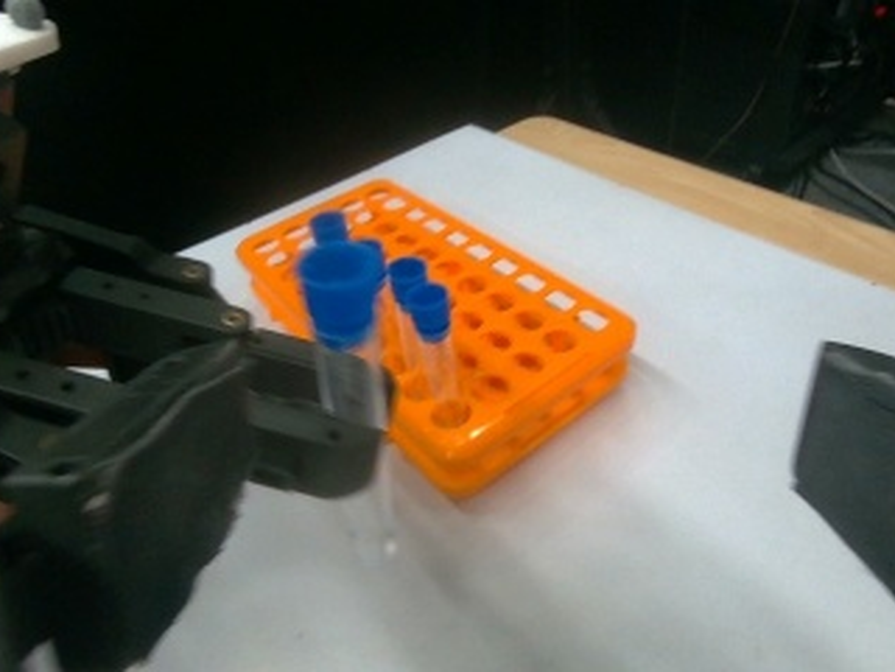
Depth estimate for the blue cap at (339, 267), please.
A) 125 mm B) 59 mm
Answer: A)
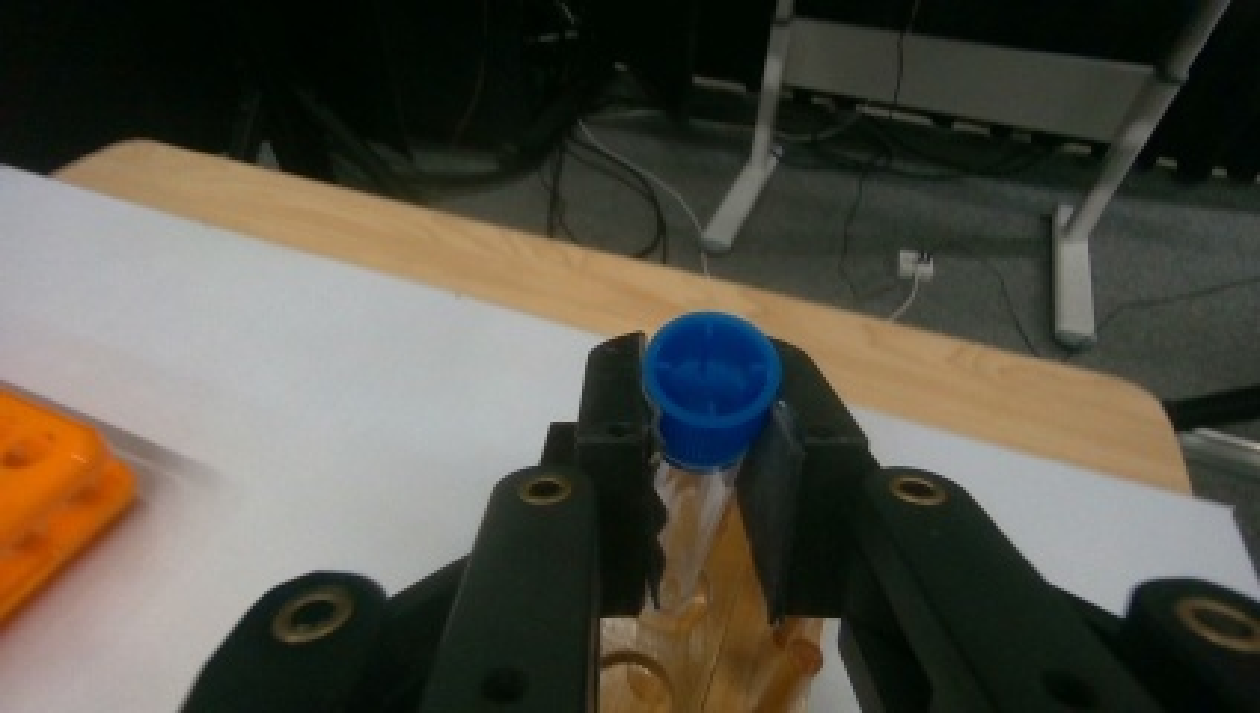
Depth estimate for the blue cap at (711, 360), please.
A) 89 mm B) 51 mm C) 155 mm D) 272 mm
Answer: A)
